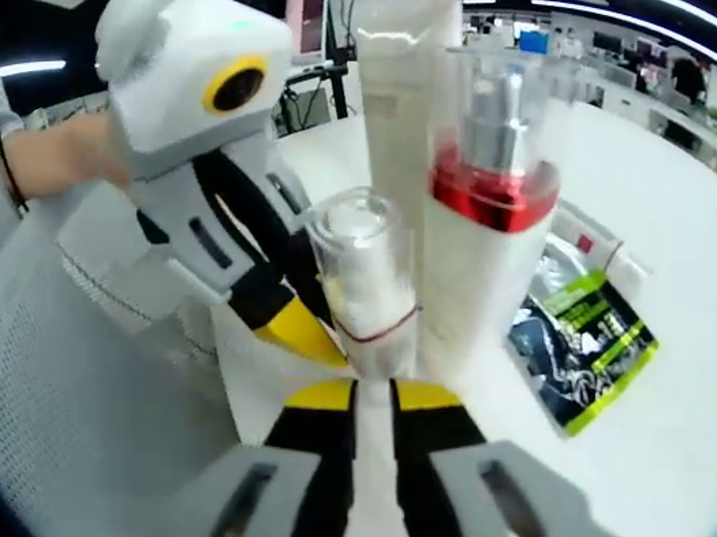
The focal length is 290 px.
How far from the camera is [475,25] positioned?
10.855 ft

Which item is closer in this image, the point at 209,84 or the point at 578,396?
the point at 209,84

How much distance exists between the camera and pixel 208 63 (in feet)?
0.212

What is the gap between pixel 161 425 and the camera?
139 millimetres

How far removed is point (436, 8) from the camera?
0.196ft

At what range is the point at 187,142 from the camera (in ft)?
0.294

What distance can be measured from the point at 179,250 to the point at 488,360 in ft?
0.581

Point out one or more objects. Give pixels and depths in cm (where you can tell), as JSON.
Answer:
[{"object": "big white REVITALIFT tube", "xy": [400, 60], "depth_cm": 8.3}, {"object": "small clear-capped bottle", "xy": [359, 282]}, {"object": "white packet", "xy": [587, 241], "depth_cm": 19.0}]

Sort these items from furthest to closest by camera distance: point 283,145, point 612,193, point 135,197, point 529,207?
point 283,145 → point 612,193 → point 135,197 → point 529,207

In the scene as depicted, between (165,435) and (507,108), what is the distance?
0.781 feet

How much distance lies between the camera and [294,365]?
0.596 feet

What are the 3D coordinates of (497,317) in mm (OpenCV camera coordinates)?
(53, 20, 101)

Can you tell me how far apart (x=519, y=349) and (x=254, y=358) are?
7.05 inches

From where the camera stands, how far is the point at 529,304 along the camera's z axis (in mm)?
179

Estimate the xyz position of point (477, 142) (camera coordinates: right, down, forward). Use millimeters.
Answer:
(32, -34, 68)

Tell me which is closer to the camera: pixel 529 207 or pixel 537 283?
pixel 529 207

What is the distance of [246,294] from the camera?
113mm

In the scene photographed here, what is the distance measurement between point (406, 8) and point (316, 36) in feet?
1.990
